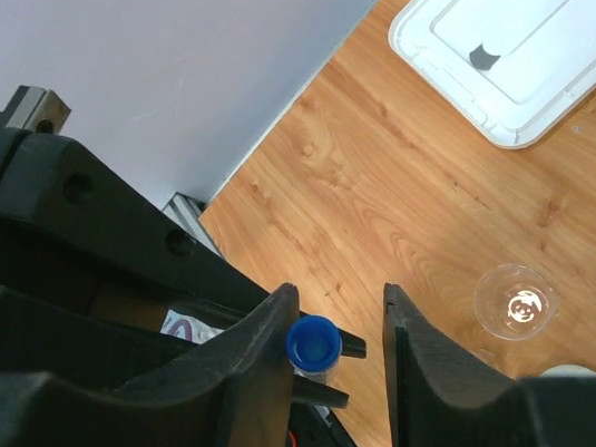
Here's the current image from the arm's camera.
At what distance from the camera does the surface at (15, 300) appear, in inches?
4.2 in

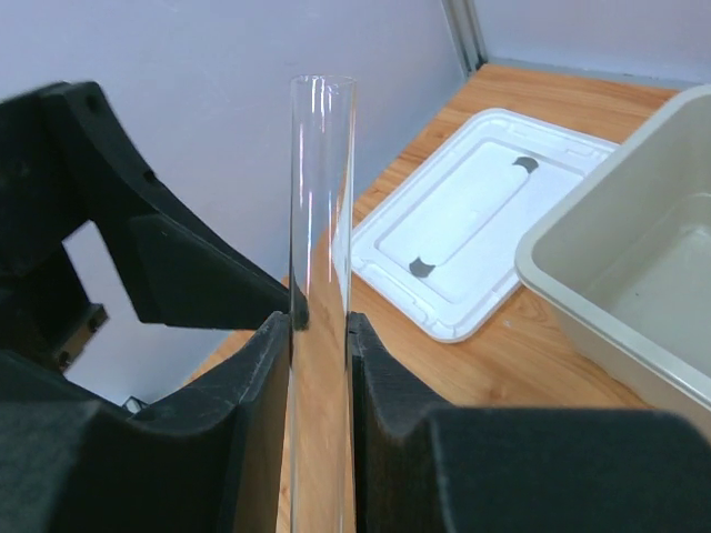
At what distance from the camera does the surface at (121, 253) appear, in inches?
7.3 in

